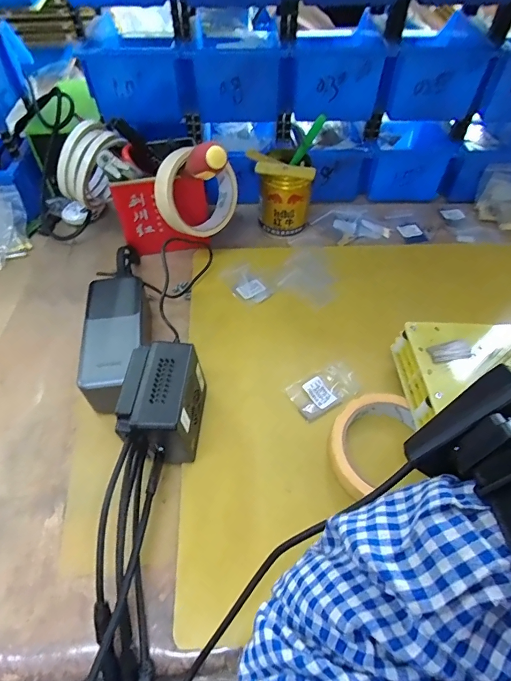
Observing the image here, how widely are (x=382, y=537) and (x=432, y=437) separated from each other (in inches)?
2.35

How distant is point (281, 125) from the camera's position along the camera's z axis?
20.09 inches

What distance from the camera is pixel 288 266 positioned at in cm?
47.3

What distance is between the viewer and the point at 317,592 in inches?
7.78

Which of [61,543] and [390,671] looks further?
[61,543]

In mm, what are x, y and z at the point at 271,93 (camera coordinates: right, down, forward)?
(18, -283, 467)

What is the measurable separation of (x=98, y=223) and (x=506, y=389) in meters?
0.515

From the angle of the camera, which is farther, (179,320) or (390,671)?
(179,320)

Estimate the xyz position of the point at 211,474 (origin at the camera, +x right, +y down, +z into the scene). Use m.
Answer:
(-0.037, 0.114, 0.347)

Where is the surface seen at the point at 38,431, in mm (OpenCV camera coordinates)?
(-197, 82, 369)

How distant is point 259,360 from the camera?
0.408 m

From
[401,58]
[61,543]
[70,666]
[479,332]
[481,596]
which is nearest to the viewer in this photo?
[481,596]

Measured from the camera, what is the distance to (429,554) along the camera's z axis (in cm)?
17.3

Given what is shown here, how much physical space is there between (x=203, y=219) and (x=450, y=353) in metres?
0.315

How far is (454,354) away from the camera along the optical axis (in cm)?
34.7

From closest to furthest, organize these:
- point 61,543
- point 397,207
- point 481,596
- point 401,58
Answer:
1. point 481,596
2. point 61,543
3. point 401,58
4. point 397,207

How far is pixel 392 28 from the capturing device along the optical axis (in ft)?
1.432

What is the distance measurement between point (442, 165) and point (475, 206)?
79 millimetres

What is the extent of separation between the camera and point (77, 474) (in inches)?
13.63

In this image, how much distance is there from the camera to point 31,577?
298 mm

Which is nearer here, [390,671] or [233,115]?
[390,671]

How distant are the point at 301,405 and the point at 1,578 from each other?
0.267m

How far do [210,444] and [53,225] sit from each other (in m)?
0.384
